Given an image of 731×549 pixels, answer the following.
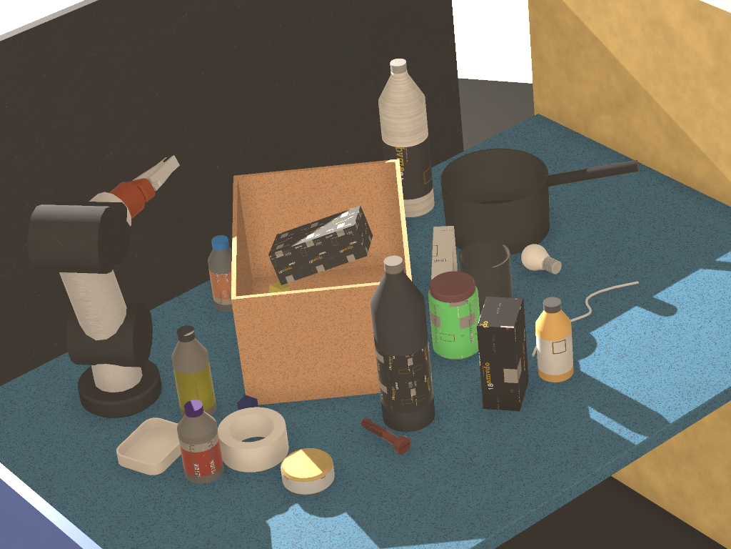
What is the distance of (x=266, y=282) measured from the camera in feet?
13.506

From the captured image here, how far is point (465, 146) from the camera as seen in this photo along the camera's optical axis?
20.166 feet

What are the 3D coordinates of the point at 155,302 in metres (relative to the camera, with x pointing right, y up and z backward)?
(-0.419, -0.055, -4.457)

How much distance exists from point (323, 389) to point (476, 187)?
652mm

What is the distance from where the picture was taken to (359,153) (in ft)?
15.293

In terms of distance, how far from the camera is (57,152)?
4.158 metres

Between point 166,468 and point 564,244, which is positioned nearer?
point 166,468

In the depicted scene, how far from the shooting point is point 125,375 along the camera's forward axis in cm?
380.6

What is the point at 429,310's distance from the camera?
3.997 metres

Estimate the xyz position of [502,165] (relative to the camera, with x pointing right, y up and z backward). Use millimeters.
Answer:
(261, 206, -4238)

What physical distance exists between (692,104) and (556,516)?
107.4cm

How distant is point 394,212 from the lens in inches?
160.22

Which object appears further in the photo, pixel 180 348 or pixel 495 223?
pixel 495 223

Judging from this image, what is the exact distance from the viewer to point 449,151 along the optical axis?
15.858 feet

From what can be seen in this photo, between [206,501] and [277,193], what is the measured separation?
67.8cm

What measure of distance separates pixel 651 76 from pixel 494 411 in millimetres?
838

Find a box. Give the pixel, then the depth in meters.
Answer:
[320, 245], 3.855 meters

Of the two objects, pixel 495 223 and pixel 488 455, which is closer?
pixel 488 455
